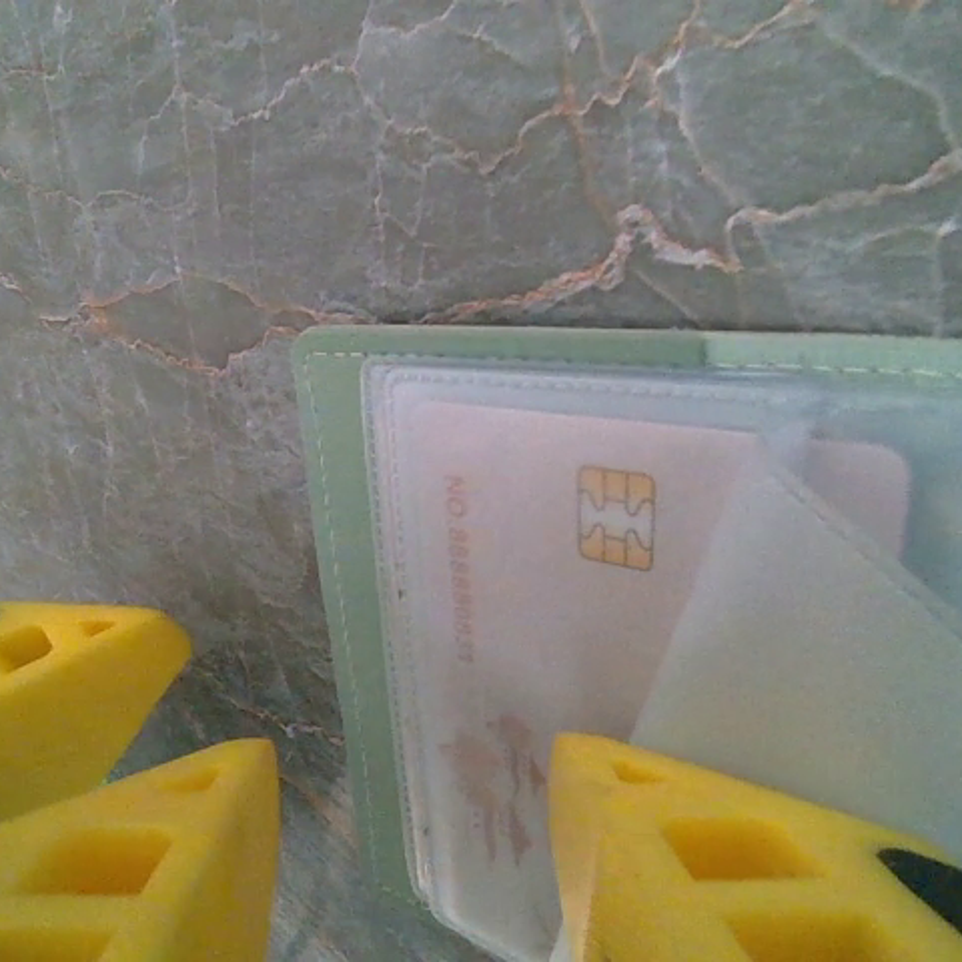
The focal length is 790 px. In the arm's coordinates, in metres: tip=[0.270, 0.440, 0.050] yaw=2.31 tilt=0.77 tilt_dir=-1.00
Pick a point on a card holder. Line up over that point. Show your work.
Card holder: at (526, 492)
Where the gripper would land: (497, 705)
Gap right in the image ≈ 0.003 m
Gap up in the image ≈ 0.032 m
Image right, in the arm's axes = (cos(yaw), sin(yaw)) = (cos(2.31), sin(2.31)) = (-0.674, 0.739)
Image up, in the arm's axes = (-sin(yaw), cos(yaw)) = (-0.739, -0.674)
Move = gap right × image right + gap up × image up = 0.003 × (-0.674, 0.739) + 0.032 × (-0.739, -0.674) = (-0.026, -0.019) m
Target = tip + move = (0.270, 0.440) + (-0.026, -0.019) = (0.244, 0.421) m
Length of the move = √((-0.026)² + (-0.019)²) = 0.032 m
Already lined up (within 0.02 m)? 0.032 ≥ 0.02, so no
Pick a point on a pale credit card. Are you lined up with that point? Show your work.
Pale credit card: at (548, 536)
Where the gripper would land: (497, 705)
Gap right in the image ≈ 0.007 m
Gap up in the image ≈ 0.026 m
Image right, in the arm's axes = (cos(yaw), sin(yaw)) = (cos(2.31), sin(2.31)) = (-0.674, 0.739)
Image up, in the arm's axes = (-sin(yaw), cos(yaw)) = (-0.739, -0.674)
Move = gap right × image right + gap up × image up = 0.007 × (-0.674, 0.739) + 0.026 × (-0.739, -0.674) = (-0.024, -0.012) m
Target = tip + move = (0.270, 0.440) + (-0.024, -0.012) = (0.246, 0.428) m
Length of the move = √((-0.024)² + (-0.012)²) = 0.027 m
Lined up (within 0.02 m)? 0.027 ≥ 0.02, so no
